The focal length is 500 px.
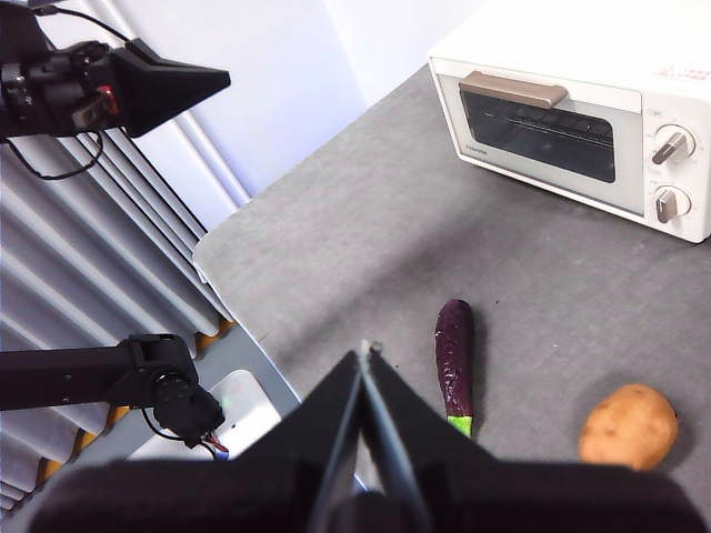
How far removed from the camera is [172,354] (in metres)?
0.573

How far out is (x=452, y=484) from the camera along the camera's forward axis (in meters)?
0.056

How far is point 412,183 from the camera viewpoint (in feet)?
2.679

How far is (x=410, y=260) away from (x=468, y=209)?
0.380ft

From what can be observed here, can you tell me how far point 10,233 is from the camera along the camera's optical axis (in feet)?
4.505

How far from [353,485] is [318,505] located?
0.179 ft

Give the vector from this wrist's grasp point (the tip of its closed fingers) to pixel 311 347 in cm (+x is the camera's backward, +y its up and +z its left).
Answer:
(-53.6, -8.5, 7.0)

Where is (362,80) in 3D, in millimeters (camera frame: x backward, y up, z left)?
(-1516, 557, 5)

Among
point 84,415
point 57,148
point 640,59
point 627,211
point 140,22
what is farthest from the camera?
point 84,415

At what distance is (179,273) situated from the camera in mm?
1717

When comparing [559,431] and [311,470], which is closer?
[311,470]

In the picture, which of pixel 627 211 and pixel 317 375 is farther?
pixel 317 375

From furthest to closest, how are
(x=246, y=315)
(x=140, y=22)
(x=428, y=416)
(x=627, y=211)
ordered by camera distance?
1. (x=140, y=22)
2. (x=246, y=315)
3. (x=627, y=211)
4. (x=428, y=416)

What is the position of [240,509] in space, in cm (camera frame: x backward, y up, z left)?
(-5.3, -2.6, 1.3)

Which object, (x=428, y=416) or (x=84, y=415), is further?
(x=84, y=415)

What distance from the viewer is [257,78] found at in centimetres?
141.5

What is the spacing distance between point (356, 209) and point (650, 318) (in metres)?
0.461

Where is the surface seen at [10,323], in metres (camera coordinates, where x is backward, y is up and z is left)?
(-1.438, -0.170, 1.013)

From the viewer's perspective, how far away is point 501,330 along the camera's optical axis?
0.579 metres

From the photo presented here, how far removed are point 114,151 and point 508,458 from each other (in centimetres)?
133.2

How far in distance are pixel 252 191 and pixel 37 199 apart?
1.921ft

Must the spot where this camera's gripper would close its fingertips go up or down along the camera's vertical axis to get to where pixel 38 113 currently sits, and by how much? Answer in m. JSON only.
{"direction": "up", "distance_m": 0.133}

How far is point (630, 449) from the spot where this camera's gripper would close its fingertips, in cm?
36.3

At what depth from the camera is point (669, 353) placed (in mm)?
490

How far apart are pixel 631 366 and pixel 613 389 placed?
3.0 centimetres

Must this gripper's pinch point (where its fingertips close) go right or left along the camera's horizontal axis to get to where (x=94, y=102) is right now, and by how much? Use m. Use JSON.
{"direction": "left", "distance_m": 0.193}

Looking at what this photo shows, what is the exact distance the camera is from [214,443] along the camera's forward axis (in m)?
0.612
